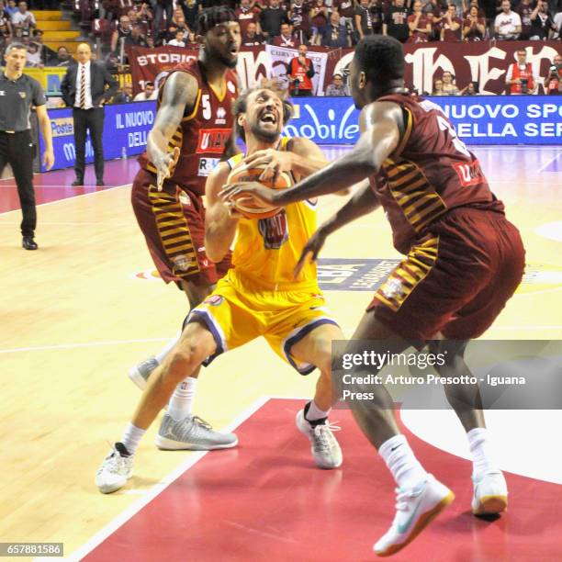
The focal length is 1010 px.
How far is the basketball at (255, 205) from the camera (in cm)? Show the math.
Opposite edges: (227, 183), (291, 183)
Physical size ~ 26.4 cm
Size in pixels = 291 - 227 = 64 px
Distance = focal length * physical size / size in pixels = 1010 * 26.4 / 64 = 416.6 cm
